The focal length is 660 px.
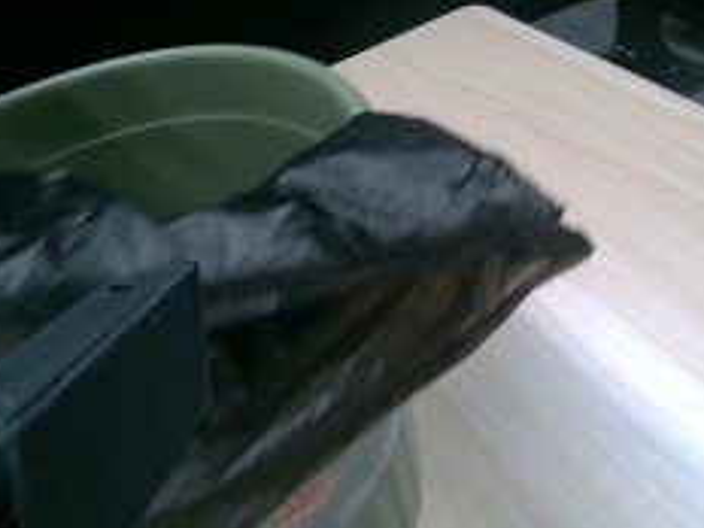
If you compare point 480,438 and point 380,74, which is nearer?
point 480,438

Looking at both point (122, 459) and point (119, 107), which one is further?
point (119, 107)

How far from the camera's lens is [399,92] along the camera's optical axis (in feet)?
1.987

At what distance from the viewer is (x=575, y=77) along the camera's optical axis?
0.555m

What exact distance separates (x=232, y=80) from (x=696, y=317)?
279mm

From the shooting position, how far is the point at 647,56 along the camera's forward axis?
1.543m

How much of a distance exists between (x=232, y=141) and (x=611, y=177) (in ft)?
0.925

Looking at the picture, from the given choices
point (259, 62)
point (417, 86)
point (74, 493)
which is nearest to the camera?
point (74, 493)

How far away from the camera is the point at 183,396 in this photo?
0.287 ft

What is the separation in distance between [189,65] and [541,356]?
0.777ft

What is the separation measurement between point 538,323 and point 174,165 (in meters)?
0.219

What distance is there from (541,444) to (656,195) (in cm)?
20.5

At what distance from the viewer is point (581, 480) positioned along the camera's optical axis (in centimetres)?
31.4

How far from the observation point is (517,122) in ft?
1.729

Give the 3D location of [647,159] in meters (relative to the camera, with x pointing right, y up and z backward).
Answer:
(0.218, 0.077, -0.459)

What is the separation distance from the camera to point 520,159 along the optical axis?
49.4cm

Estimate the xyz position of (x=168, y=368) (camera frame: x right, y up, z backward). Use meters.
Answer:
(-0.021, -0.012, -0.083)

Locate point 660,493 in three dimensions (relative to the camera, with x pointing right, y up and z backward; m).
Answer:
(0.146, -0.109, -0.299)

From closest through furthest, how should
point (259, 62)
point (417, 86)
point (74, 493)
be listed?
point (74, 493), point (259, 62), point (417, 86)

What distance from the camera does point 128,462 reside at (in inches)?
2.98

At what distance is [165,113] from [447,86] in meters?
0.344

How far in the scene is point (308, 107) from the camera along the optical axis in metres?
0.265

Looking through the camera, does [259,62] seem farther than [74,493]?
Yes
